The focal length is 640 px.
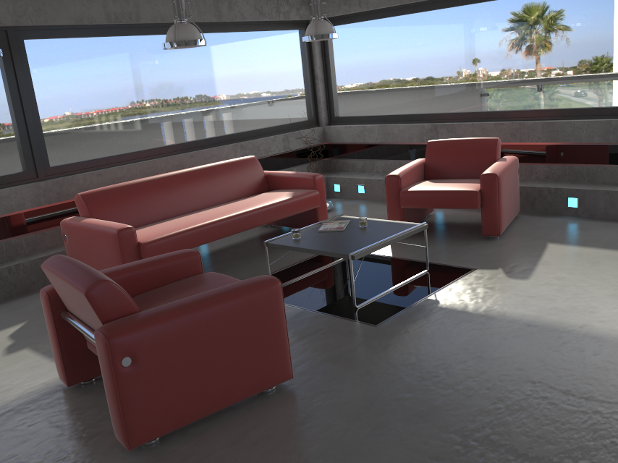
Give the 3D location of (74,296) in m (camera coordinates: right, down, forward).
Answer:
(-1.25, 0.35, 3.45)

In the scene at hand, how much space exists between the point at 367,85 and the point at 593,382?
6.25m

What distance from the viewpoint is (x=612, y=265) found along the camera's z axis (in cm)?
519

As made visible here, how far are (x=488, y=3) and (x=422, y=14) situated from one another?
0.90m

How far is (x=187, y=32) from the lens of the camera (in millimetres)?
5564

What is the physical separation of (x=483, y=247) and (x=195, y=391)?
3559mm

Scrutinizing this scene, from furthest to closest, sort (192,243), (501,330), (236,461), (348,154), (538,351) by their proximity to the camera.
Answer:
(348,154) > (192,243) > (501,330) > (538,351) > (236,461)

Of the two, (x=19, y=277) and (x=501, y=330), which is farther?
(x=19, y=277)

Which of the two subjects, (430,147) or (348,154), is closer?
(430,147)

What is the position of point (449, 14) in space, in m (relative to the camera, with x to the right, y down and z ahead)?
(1.71, -2.65, 7.84)

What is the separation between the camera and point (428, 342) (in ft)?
13.6

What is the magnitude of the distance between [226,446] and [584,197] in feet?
16.4

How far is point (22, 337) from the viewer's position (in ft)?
16.4

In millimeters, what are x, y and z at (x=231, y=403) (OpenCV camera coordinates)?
(-426, 942, 3513)

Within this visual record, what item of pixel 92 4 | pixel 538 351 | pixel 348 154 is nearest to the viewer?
pixel 538 351

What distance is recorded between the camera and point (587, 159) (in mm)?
6937

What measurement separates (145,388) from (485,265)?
3329mm

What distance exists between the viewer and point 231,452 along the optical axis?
10.4ft

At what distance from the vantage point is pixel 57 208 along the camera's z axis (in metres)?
6.63

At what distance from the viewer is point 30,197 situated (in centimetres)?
642

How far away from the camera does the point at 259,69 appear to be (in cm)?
863

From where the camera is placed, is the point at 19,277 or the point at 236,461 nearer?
the point at 236,461

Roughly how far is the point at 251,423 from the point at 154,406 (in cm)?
52
